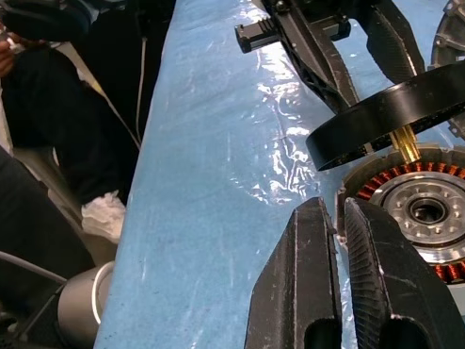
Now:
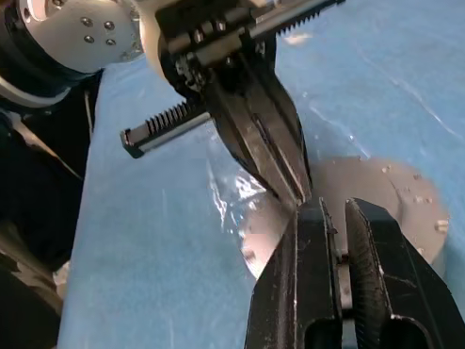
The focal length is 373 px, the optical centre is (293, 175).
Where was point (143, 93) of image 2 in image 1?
[211, 45]
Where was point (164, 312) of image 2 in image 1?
[225, 251]
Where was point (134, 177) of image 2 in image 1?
[199, 122]
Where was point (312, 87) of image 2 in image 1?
hidden
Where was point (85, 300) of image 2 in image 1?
[145, 226]
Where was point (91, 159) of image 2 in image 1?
[156, 98]
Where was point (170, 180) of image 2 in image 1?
[237, 130]
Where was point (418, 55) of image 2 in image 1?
out of view
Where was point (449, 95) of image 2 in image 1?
out of view
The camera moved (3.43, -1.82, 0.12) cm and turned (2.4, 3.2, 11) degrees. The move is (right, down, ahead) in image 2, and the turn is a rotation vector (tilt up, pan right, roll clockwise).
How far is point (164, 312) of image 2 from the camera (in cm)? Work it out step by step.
In image 1: (225, 251)
Lens distortion: small
Corrected for the turn = (225, 251) rotated by (-2.4, -3.2, -11) degrees = (220, 282)
Parallax in x = 220 - 164 = 56 px
Pixels from centre = 220 - 293 = -73 px
Depth = (focal length * move right - pixels from centre * move ahead) / parallax = (373 * 3.43 - (-73) * 0.12) / 56 = (1279.39 - (-8.76)) / 56 = 1288.15 / 56 = 23.0 cm
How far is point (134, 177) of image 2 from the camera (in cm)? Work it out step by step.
In image 1: (199, 122)
Lens distortion: small
Corrected for the turn = (199, 122) rotated by (-2.4, -3.2, -11) degrees = (170, 158)
Parallax in x = 170 - 134 = 36 px
Pixels from centre = 170 - 293 = -123 px
Depth = (focal length * move right - pixels from centre * move ahead) / parallax = (373 * 3.43 - (-123) * 0.12) / 36 = (1279.39 - (-14.76)) / 36 = 1294.15 / 36 = 35.9 cm
